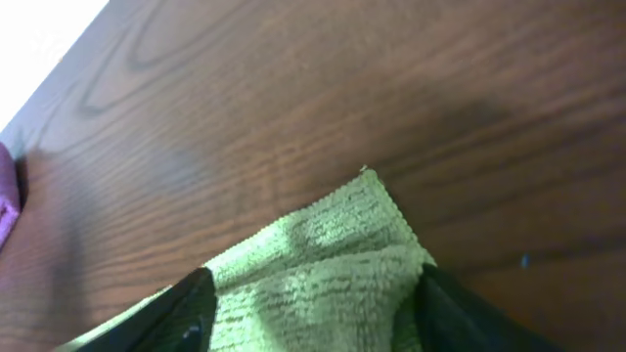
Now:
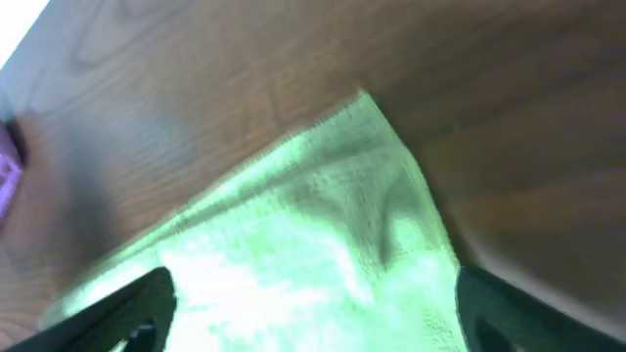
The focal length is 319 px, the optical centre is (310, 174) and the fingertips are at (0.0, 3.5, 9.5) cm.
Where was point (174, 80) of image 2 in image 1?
[171, 137]
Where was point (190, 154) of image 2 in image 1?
[176, 227]
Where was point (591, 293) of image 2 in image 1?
out of view
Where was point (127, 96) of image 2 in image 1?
[124, 148]
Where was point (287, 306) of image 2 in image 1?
out of view
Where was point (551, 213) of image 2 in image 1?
out of view
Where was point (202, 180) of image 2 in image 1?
[182, 262]
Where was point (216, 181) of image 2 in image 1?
[195, 265]
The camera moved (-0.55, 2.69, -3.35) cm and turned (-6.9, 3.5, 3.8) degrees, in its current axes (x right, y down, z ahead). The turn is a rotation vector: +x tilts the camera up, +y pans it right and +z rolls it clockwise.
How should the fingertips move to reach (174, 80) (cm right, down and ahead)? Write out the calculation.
In image 1: (171, 137)
Lens distortion: small
Without the rotation = (171, 137) rotated by (6.9, -3.5, -3.8) degrees = (140, 106)
Disparity in x = 140 - 174 = -34 px
Pixels from centre = 140 - 310 = -170 px
Depth = (focal length × move right - pixels from centre × move ahead) / disparity = (319 × (-0.55) - (-170) × (-3.35)) / (-34) = (-175.45 - 569.5) / (-34) = -744.95 / (-34) = 21.9 cm
Right of the camera = (x - centre x) × depth / focal length = (174 - 310) × 21.9 / 319 = -9.3 cm
Down from the camera = (y - centre y) × depth / focal length = (80 - 174) × 21.9 / 319 = -6.5 cm
Offset = (right, down, depth) - fingertips = (-9.3, -6.5, 21.9) - (0.0, 3.5, 9.5) = (-9.3, -10.0, 12.4) cm
If I closed now, would that point be between the fingertips? no
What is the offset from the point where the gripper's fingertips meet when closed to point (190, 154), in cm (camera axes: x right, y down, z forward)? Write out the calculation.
In image 1: (176, 227)
Lens distortion: small
Without the rotation = (176, 227) rotated by (6.9, -3.5, -3.8) degrees = (157, 199)
Disparity in y = 199 - 154 = 45 px
Pixels from centre = 199 - 174 = 25 px
Depth = (focal length × move down - pixels from centre × move ahead) / disparity = (319 × 2.69 - 25 × (-3.35)) / 45 = (858.11 - (-83.75)) / 45 = 941.86 / 45 = 20.9 cm
Right of the camera = (x - centre x) × depth / focal length = (190 - 310) × 20.9 / 319 = -7.9 cm
Down from the camera = (y - centre y) × depth / focal length = (154 - 174) × 20.9 / 319 = -1.3 cm
Offset = (right, down, depth) - fingertips = (-7.9, -1.3, 20.9) - (0.0, 3.5, 9.5) = (-7.9, -4.8, 11.4) cm
If I closed now, would that point be between the fingertips? no
